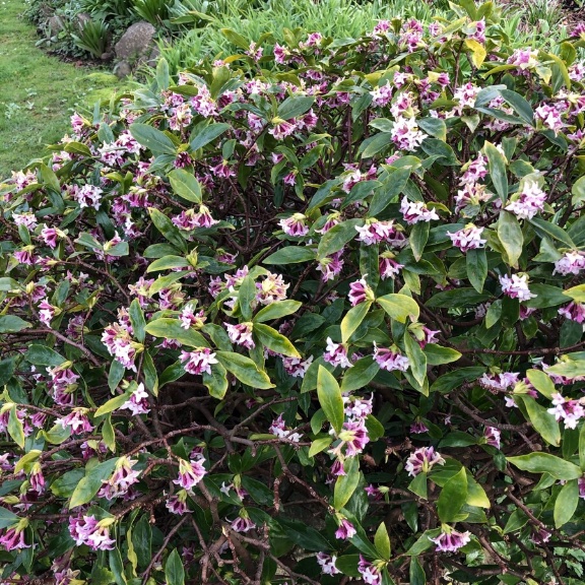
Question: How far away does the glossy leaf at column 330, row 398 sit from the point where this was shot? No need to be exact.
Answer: 967 millimeters

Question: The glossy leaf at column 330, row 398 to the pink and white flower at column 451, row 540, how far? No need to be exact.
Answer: 210 millimeters

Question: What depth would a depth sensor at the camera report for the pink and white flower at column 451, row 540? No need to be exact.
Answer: 994 millimeters

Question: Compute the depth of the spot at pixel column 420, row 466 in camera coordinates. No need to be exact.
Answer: 1071 millimeters

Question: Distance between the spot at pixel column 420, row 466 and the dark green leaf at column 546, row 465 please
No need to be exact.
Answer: 161 millimeters

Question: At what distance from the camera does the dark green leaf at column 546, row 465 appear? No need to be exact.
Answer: 966 millimeters

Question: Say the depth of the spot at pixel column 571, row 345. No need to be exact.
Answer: 1040 millimeters

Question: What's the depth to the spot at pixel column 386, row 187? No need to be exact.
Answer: 1026 millimeters

